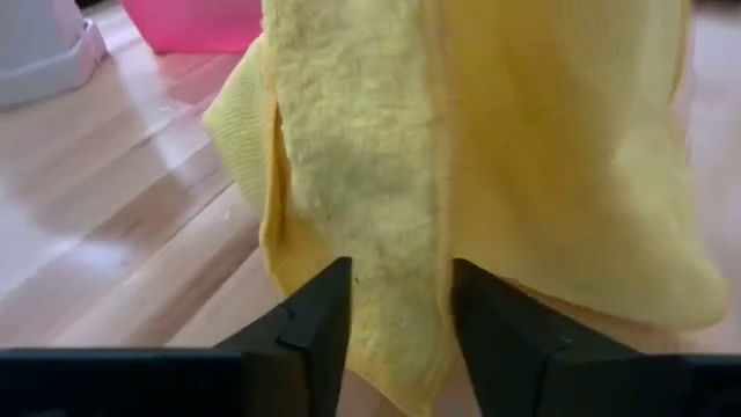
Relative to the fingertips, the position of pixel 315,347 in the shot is lower.
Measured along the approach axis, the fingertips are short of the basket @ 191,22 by 25.4 cm.
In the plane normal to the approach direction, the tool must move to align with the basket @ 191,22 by 16.5 cm left and 9.9 cm up.
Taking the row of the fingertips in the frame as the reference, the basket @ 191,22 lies above it.
